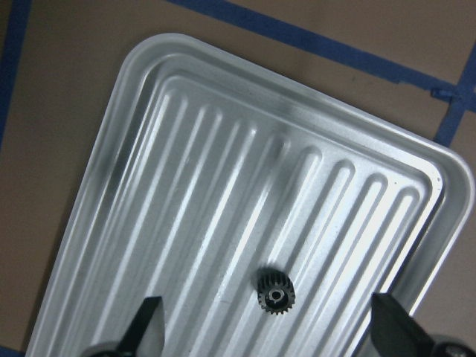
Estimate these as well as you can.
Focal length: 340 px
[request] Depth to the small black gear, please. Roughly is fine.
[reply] about 20 cm
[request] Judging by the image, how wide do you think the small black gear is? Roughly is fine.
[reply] about 2 cm
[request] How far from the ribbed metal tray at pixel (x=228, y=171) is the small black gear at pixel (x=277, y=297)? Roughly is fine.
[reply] about 8 cm
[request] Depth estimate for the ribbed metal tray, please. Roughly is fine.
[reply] about 19 cm
